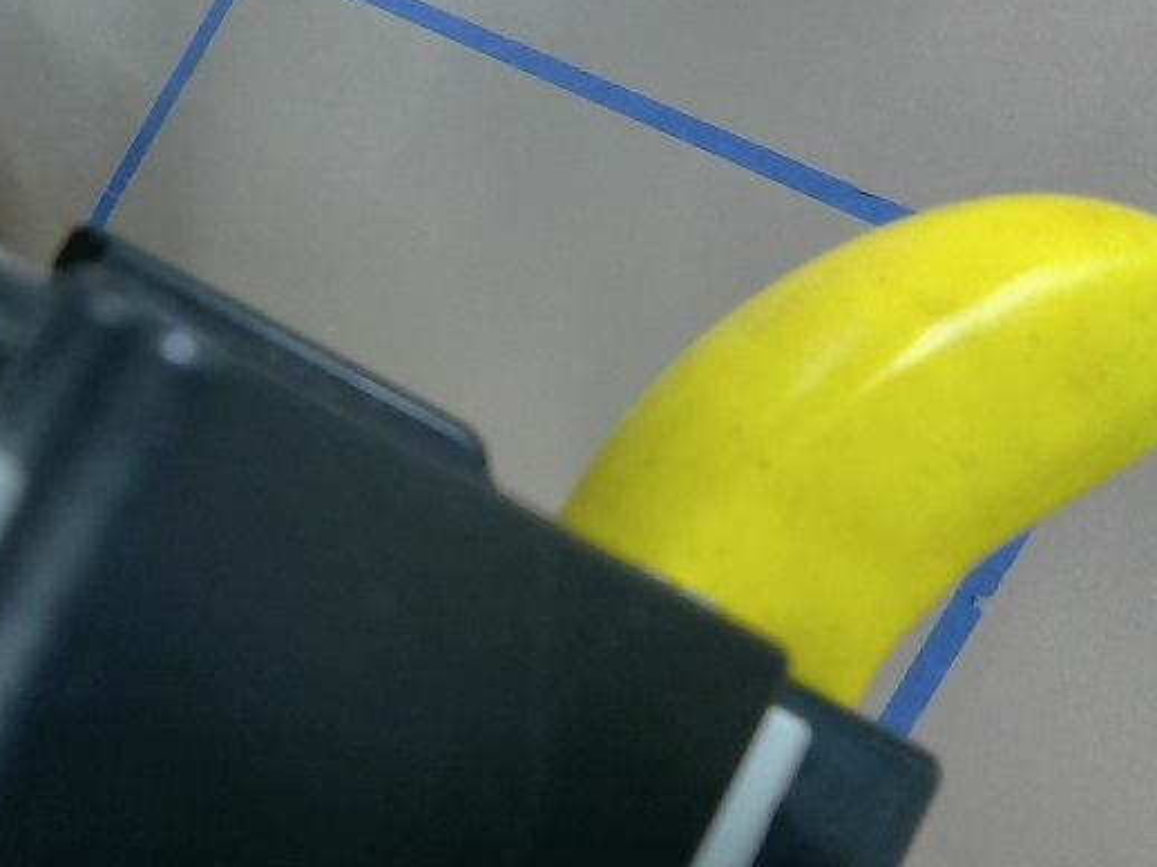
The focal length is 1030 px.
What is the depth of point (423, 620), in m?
0.063
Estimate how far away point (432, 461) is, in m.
0.059
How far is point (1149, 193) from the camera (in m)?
0.337
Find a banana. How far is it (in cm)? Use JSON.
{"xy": [957, 372], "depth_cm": 10.7}
